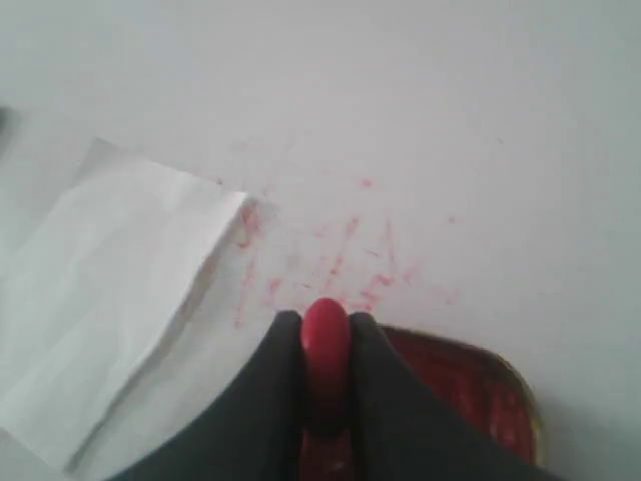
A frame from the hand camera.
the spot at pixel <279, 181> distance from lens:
25.9 cm
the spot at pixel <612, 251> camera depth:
20.5 cm
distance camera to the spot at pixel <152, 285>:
23.8 cm
